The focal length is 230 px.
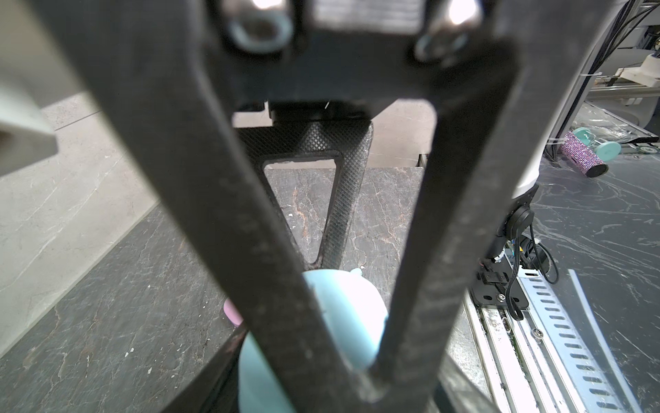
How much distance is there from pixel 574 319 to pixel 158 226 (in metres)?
0.783

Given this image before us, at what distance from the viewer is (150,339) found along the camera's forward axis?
356 mm

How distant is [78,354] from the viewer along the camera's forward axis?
0.350 m

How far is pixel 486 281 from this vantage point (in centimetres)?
35.3

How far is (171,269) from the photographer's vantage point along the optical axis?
453 millimetres

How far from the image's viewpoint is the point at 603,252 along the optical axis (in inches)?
14.89

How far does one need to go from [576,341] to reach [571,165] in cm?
43.8

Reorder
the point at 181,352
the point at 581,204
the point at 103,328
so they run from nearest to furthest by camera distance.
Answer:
the point at 181,352, the point at 103,328, the point at 581,204

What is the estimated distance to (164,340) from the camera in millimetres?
352

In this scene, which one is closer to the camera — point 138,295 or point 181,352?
point 181,352

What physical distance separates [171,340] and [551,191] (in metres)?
0.760

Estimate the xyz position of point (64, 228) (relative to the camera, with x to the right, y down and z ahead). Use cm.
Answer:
(-53.4, 6.2, 46.2)

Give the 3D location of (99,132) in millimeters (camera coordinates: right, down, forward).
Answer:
(-524, -133, 522)

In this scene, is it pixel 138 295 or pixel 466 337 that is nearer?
pixel 466 337

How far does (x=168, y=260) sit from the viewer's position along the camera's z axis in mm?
469

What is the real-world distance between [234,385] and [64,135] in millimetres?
669

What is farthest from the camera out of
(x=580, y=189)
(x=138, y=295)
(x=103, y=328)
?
(x=580, y=189)

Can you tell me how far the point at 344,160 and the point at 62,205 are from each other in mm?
646

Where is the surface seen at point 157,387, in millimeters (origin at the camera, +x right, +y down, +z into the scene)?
(-230, 240, 308)

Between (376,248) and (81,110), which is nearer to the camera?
(376,248)

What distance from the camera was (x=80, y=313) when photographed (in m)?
0.401

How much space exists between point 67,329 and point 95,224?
0.216m

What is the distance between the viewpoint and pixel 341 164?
0.110 m
